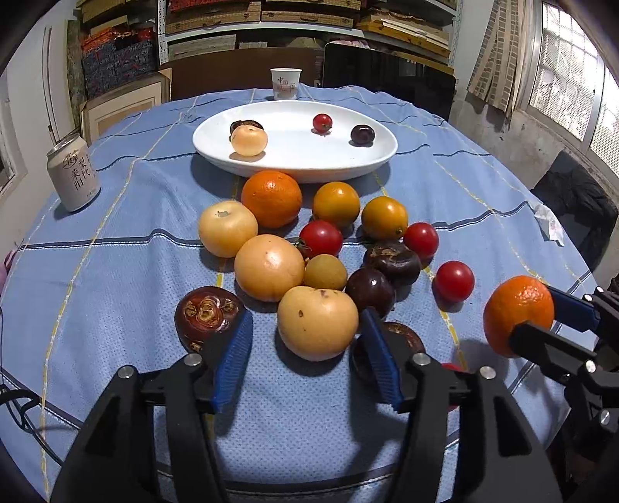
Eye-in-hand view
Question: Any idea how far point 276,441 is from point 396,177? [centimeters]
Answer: The distance is about 28.6 cm.

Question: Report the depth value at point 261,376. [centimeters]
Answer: I'd estimate 11.5 cm.

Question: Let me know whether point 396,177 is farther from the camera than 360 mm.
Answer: no

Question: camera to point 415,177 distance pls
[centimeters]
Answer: Approximately 26.9 cm.

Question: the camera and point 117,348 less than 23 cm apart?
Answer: yes

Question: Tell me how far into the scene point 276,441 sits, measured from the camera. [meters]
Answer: The depth is 0.091 m.

